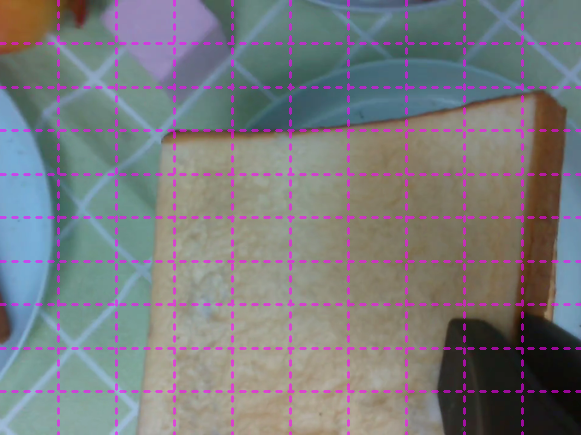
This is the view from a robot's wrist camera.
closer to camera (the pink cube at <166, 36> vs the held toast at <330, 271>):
the held toast
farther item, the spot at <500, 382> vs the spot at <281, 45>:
the spot at <281, 45>
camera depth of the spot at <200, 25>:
22cm
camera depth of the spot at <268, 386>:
14cm
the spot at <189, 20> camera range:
22cm
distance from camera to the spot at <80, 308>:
24cm
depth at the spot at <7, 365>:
23cm
